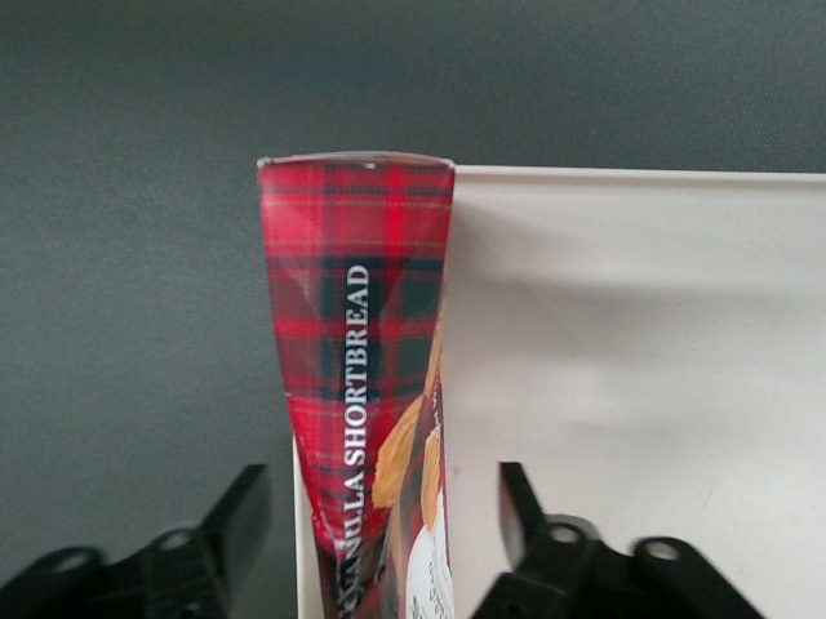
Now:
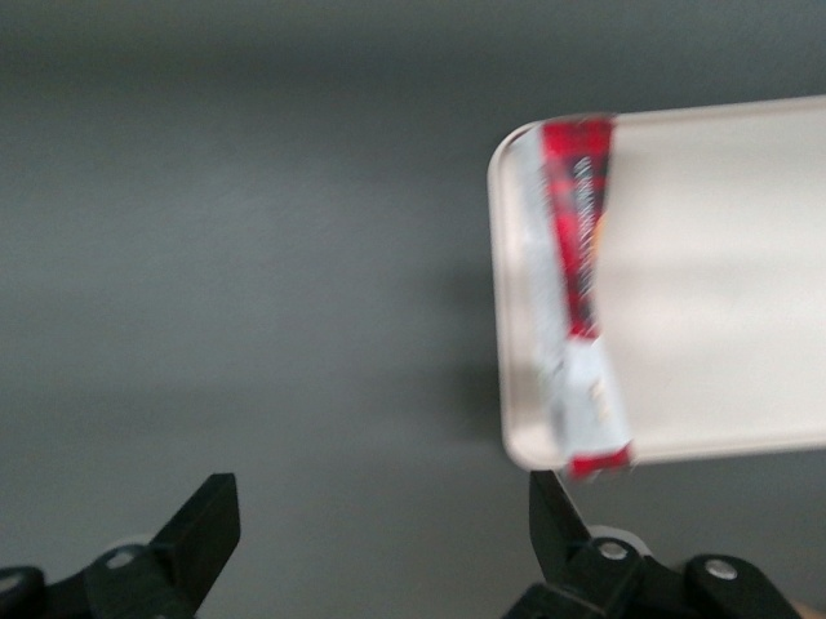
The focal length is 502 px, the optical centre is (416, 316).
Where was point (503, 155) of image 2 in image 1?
hidden
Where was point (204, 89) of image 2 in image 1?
out of view
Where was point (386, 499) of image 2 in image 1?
out of view
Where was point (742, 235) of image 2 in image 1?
[728, 387]
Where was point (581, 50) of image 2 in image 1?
[472, 49]
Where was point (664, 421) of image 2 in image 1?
out of view
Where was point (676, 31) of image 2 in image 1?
[637, 36]
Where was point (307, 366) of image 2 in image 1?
out of view
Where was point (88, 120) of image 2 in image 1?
out of view
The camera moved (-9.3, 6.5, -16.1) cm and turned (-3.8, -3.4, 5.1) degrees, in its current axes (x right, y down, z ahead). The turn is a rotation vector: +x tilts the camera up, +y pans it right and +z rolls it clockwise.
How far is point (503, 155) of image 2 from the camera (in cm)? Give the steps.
In image 1: hidden, so can't triangulate
Estimated depth ≈ 36.6 cm
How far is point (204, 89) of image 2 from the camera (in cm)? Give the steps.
In image 1: out of view, so can't triangulate
Estimated depth ≈ 35.6 cm
